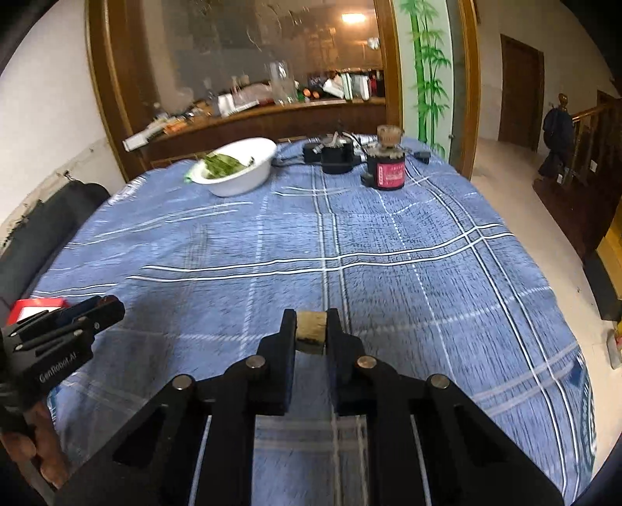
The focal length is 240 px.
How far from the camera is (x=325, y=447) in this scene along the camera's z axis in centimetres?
10.6

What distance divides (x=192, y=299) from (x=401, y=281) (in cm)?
19.0

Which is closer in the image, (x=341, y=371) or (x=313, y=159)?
(x=341, y=371)

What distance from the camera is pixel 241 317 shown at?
0.186 metres

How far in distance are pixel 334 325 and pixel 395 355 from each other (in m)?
0.073

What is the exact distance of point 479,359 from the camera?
0.124 m

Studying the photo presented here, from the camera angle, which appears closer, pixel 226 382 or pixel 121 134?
pixel 226 382

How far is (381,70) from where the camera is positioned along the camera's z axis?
19.38 inches

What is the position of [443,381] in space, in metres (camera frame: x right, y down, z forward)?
(0.043, 0.040, 0.060)

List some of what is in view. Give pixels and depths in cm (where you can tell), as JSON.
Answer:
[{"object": "tan chunk", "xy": [310, 330], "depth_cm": 10.6}, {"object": "tray", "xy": [37, 306]}]

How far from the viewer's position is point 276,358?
79 millimetres

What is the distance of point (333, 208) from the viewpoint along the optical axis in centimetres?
28.0

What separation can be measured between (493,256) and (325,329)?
0.180 m

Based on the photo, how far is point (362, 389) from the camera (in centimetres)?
6.6

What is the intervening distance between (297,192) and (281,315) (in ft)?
0.628

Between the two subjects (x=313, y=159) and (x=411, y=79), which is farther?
(x=411, y=79)

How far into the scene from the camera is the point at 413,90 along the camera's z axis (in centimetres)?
56.9

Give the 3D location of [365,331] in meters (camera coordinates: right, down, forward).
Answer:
(0.041, 0.053, 0.162)
